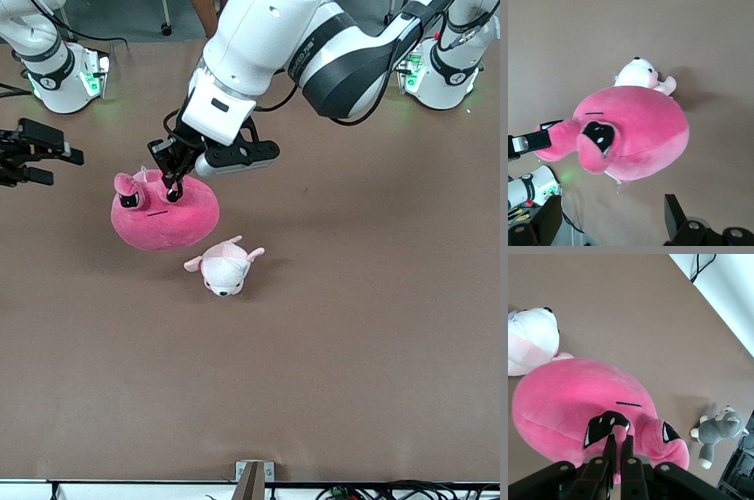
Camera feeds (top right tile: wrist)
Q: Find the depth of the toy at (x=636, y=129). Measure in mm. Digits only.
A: 235
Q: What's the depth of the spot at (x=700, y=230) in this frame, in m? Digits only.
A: 0.104
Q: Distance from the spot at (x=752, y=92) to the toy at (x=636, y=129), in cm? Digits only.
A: 37.7
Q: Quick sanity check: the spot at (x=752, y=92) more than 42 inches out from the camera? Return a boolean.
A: False
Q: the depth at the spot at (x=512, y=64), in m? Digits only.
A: 1.090
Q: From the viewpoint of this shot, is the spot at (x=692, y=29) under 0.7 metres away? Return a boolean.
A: True
